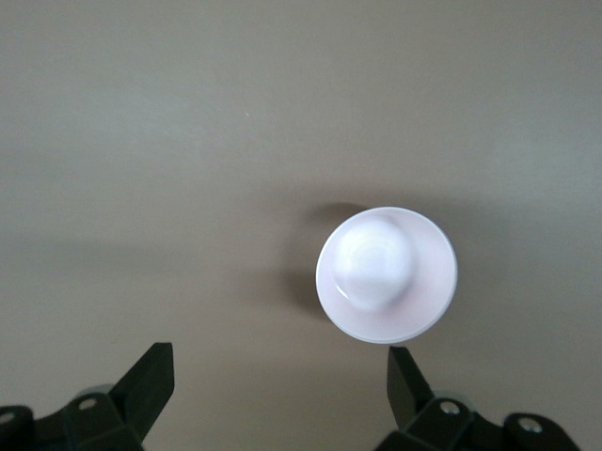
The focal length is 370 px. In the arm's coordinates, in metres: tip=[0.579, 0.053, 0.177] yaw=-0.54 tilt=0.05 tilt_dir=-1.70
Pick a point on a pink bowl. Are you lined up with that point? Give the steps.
Pink bowl: pixel (386, 273)
Spot straight below the gripper: (289, 268)
Offset right in the image: about 0.091 m
Offset up in the image: about -0.006 m
Image right, in the arm's axes = (cos(yaw), sin(yaw)) = (cos(-0.54), sin(-0.54)) = (0.858, -0.514)
Image up, in the arm's axes = (-sin(yaw), cos(yaw)) = (0.514, 0.858)
Move = offset right * image right + offset up * image up = 0.091 * (0.858, -0.514) + (-0.006) * (0.514, 0.858) = (0.075, -0.052) m
Target = tip + move = (0.579, 0.053) + (0.075, -0.052) = (0.654, 0.001) m
Distance to move = sqrt(0.075^2 + (-0.052)^2) = 0.091 m
Lined up (within 0.02 m)? 0.091 >= 0.02, so no
